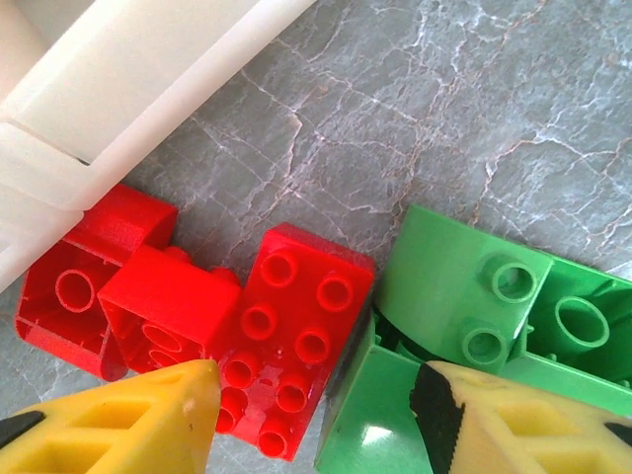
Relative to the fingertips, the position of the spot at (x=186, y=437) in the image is lower.
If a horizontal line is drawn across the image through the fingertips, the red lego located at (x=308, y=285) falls above it.
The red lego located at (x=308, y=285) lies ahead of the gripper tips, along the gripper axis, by 19 mm.
